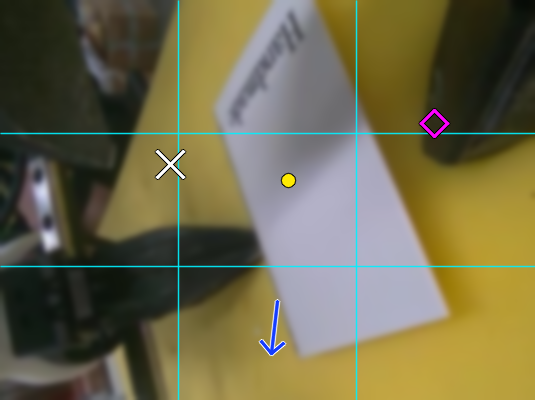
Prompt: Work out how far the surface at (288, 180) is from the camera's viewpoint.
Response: 12.6 centimeters

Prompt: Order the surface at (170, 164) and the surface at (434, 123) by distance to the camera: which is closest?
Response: the surface at (434, 123)

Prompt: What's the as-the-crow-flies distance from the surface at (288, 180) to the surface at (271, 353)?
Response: 7.5 centimeters

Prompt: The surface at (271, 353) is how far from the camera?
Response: 17.1 centimeters

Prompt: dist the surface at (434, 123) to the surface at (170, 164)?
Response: 16.1 centimeters

